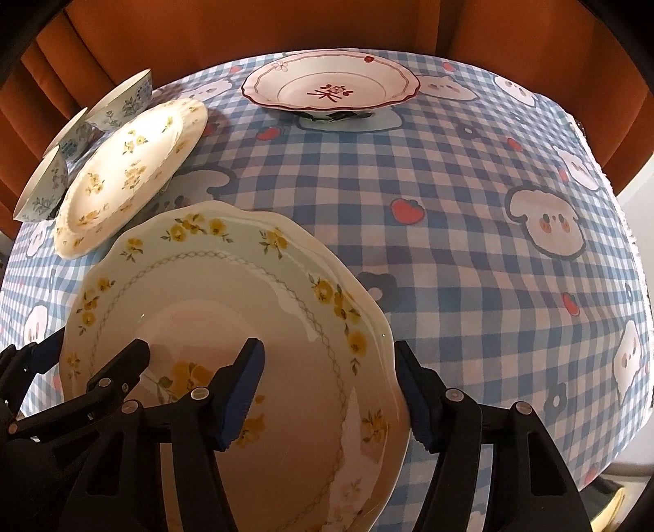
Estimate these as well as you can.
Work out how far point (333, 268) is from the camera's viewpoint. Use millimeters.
109 millimeters, roughly.
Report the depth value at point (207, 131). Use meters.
Maybe 0.212 meters.
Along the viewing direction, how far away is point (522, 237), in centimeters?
Depth: 15.2 centimeters.
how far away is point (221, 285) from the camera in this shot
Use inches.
Approximately 5.2 inches.
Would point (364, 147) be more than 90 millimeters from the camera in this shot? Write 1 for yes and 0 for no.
1
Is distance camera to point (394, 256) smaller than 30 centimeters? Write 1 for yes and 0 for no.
1
